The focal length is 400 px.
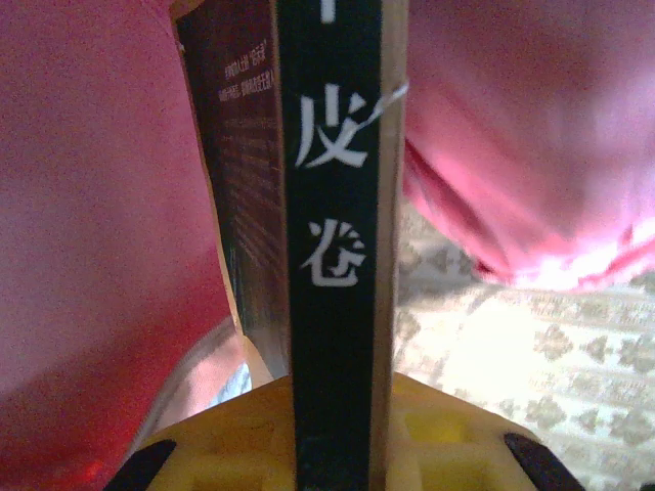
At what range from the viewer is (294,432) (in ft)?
0.17

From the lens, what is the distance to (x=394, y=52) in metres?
0.04

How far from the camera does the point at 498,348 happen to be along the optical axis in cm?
71.5

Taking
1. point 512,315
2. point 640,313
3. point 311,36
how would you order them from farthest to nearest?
1. point 512,315
2. point 640,313
3. point 311,36

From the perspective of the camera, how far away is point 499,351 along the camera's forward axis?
0.71 m

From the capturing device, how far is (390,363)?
5.0 cm

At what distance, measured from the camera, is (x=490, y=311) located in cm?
71.2

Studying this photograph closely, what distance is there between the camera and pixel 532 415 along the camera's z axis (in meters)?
0.70

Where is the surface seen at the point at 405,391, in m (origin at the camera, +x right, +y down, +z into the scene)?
(0.015, 0.029, 0.079)

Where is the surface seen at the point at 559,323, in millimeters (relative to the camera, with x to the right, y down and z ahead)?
(377, 128, 653)

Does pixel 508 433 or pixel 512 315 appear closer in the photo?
pixel 508 433

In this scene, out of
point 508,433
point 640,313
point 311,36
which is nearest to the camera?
point 311,36

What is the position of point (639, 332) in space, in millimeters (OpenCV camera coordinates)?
(465, 131, 596)

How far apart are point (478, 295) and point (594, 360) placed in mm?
202

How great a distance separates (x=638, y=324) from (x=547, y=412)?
0.693 feet

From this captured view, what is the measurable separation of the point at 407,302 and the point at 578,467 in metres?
0.40

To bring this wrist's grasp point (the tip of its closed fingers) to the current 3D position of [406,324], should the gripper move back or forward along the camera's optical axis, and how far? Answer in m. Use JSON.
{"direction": "forward", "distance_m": 0.708}

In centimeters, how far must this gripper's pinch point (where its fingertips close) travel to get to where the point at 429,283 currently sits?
69.5

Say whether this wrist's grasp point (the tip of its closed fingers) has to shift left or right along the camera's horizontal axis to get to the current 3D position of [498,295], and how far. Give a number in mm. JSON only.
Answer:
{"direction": "right", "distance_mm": 294}

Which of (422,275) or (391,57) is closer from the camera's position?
(391,57)

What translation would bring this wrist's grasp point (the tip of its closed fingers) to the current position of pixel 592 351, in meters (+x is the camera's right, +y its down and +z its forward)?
(0.416, 0.134, 0.539)

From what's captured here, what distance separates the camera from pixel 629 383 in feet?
2.01

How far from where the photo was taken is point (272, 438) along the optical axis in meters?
0.07

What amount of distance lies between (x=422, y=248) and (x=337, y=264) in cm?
73.0

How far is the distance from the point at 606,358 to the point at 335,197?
0.75 metres

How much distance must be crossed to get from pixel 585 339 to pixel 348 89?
739 mm
